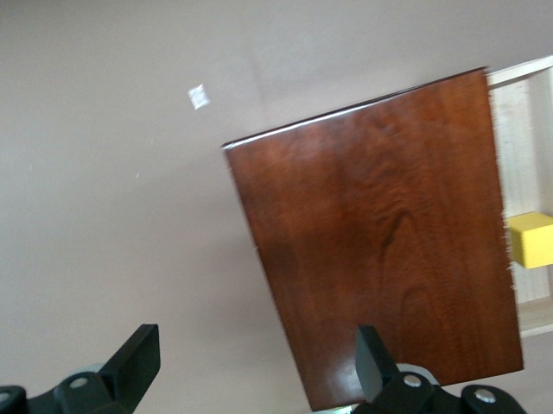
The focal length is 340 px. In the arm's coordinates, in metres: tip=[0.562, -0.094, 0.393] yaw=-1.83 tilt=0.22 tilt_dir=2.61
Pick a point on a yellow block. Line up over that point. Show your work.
Yellow block: pixel (530, 228)
Going straight down, the gripper lands at: (279, 216)
Offset right in the image ≈ 0.289 m
Offset up in the image ≈ -0.031 m
Image right, in the arm's axes = (cos(yaw), sin(yaw)) = (cos(-1.83), sin(-1.83)) = (-0.256, -0.967)
Image up, in the arm's axes = (-sin(yaw), cos(yaw)) = (0.967, -0.256)
Move = offset right × image right + offset up × image up = 0.289 × (-0.256, -0.967) + (-0.031) × (0.967, -0.256) = (-0.104, -0.272) m
Target = tip + move = (0.562, -0.094) + (-0.104, -0.272) = (0.458, -0.366) m
Distance to move = √((-0.104)² + (-0.272)²) = 0.291 m
Lined up already (within 0.02 m)? 0.291 ≥ 0.02, so no
